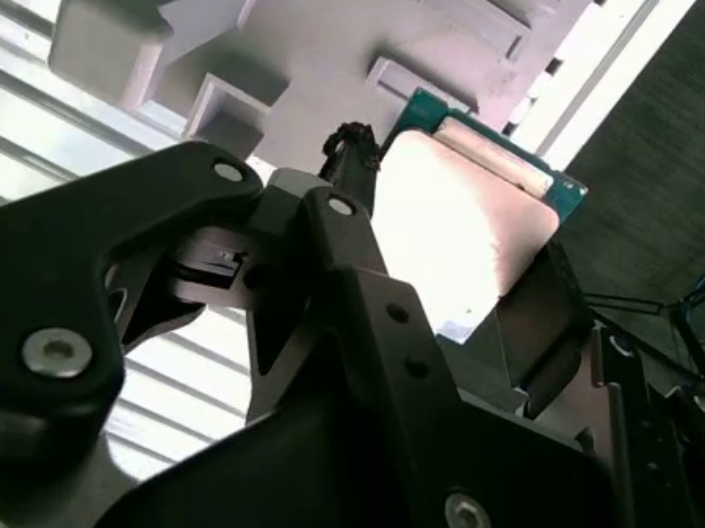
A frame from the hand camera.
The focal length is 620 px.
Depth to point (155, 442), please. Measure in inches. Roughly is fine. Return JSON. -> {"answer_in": 19}
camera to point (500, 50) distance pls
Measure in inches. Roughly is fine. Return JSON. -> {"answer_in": 11}
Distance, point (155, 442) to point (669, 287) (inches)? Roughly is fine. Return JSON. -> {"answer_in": 46}
